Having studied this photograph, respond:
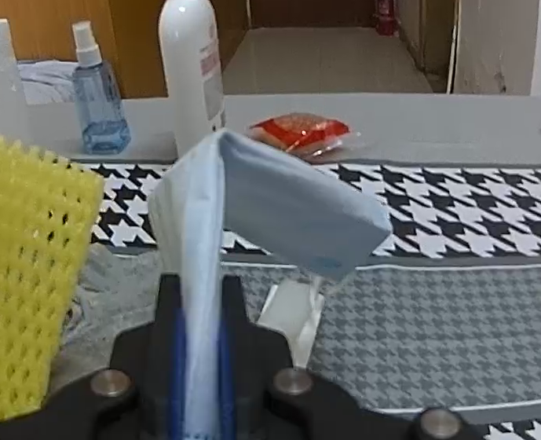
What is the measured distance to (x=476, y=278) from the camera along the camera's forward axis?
0.28 meters

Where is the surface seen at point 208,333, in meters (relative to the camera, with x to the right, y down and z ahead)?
(-0.012, 0.024, 0.099)

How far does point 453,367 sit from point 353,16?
12.510ft

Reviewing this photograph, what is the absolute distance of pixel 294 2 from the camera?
3.58 m

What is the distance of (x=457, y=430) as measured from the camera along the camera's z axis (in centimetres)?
7.2

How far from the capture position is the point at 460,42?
1888mm

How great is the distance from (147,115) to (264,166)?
1.343 feet

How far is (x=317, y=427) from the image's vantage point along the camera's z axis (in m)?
0.07

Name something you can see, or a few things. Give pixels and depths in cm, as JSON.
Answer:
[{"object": "light blue face mask", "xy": [277, 203], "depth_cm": 15.2}]

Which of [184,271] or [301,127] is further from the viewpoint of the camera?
[301,127]

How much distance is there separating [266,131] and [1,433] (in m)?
0.38

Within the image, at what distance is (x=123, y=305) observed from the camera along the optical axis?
26.5 centimetres

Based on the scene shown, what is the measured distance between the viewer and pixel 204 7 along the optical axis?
353 millimetres

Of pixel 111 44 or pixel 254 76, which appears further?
pixel 254 76

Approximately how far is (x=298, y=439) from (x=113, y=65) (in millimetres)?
1537

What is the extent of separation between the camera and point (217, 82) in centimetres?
39.4

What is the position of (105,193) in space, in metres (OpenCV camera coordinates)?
(-0.137, -0.021, 0.385)

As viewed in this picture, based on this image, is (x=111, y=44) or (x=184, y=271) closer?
(x=184, y=271)
